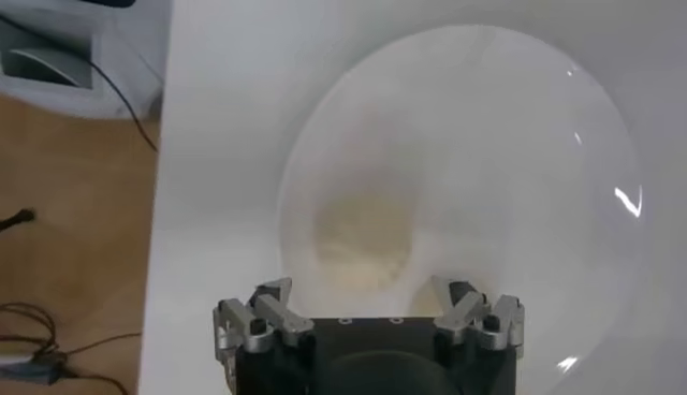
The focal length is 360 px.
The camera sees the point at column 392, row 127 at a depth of 29 centimetres.
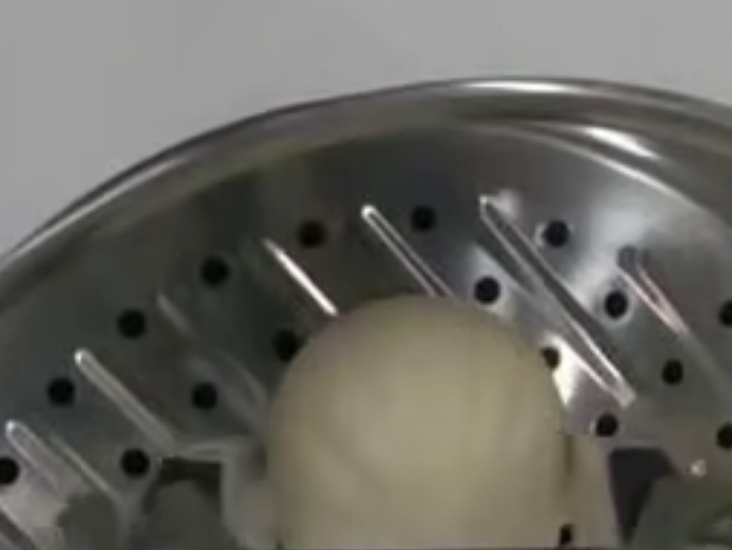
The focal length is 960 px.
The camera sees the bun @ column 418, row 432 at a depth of 23 centimetres.
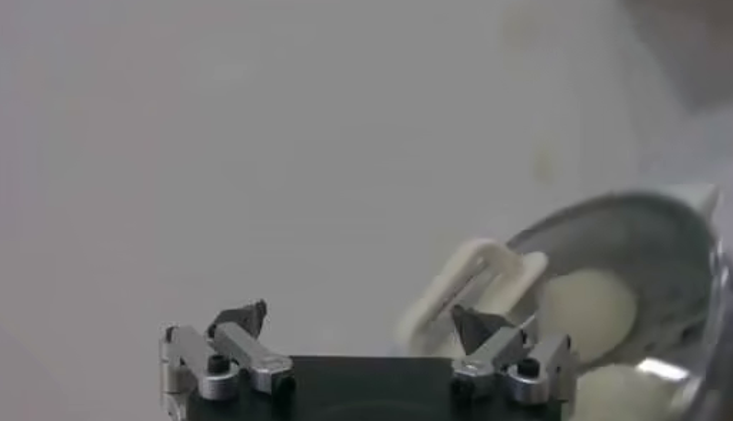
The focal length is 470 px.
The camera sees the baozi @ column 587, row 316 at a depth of 41 centimetres.
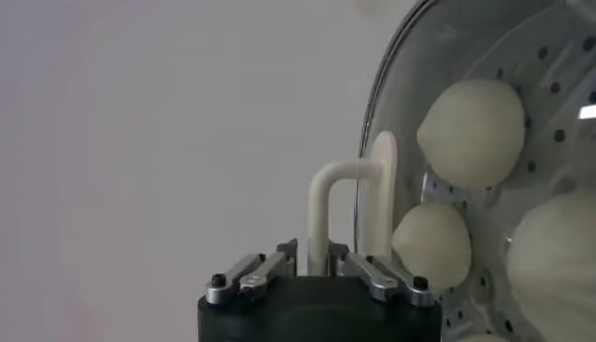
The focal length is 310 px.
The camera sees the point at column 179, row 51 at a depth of 51 centimetres.
